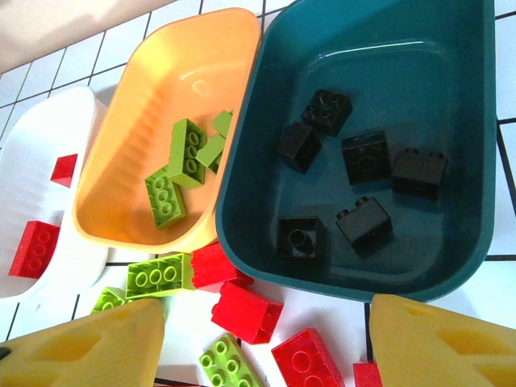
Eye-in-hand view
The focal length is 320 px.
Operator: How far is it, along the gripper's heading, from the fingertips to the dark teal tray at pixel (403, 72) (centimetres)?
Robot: 22.8 centimetres
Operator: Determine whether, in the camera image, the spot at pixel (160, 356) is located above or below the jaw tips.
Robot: below
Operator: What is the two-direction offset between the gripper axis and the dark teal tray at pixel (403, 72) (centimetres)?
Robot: 12.4 centimetres to the right / 4.6 centimetres up
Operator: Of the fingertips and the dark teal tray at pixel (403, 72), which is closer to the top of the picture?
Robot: the dark teal tray at pixel (403, 72)
